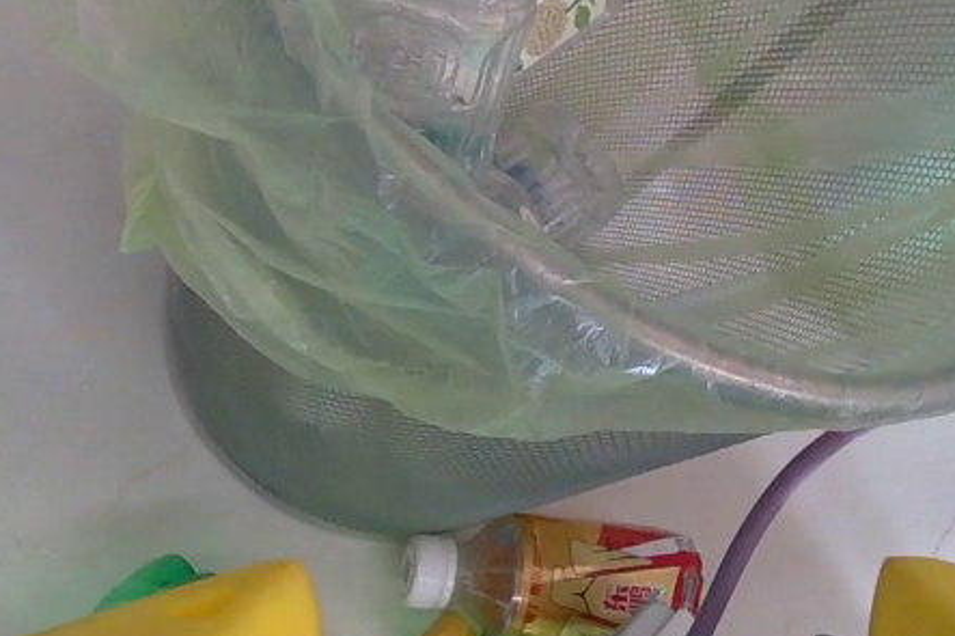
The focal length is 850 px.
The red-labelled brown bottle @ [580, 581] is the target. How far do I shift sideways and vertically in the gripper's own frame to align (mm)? The gripper should go 3 mm left and 195 mm down.
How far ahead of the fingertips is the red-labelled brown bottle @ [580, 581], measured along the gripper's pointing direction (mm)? Looks like 200 mm.
